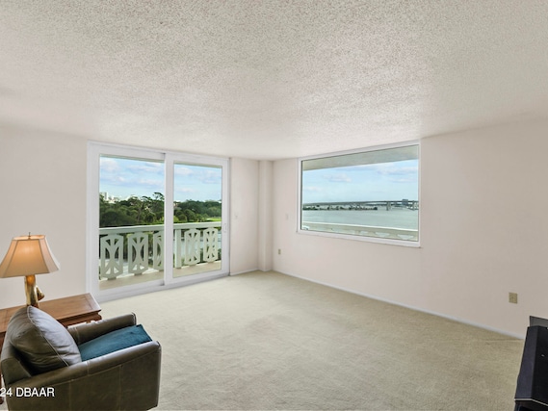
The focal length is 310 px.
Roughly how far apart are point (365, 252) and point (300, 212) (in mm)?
1528

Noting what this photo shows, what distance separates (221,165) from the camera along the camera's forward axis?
559 centimetres

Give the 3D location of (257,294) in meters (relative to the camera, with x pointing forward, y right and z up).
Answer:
(4.58, -0.24, -1.32)

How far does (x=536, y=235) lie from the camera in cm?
294

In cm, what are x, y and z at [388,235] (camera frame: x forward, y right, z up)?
(434, 165, -43)

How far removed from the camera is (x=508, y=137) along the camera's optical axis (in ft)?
10.2

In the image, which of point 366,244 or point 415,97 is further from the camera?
point 366,244

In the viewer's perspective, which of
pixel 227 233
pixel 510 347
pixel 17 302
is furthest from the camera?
pixel 227 233

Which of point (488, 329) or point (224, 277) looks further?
point (224, 277)

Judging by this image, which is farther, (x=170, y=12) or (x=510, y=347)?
(x=510, y=347)

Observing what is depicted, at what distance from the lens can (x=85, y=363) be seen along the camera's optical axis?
5.55ft

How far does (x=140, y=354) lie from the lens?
184 centimetres

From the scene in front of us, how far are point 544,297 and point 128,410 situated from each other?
144 inches

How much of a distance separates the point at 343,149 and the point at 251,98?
265 cm

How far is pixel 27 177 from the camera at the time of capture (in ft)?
12.1

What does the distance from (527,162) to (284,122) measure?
8.12 ft

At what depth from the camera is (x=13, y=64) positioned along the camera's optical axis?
1.87 m

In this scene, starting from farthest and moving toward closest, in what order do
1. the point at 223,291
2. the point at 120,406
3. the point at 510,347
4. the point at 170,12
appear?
the point at 223,291
the point at 510,347
the point at 120,406
the point at 170,12

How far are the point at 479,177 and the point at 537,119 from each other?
2.42 feet

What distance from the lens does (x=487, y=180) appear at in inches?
128

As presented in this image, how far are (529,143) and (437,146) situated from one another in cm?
91

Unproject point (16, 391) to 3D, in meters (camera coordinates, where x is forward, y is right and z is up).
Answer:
(1.47, -1.20, -0.87)

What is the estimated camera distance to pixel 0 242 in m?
3.55
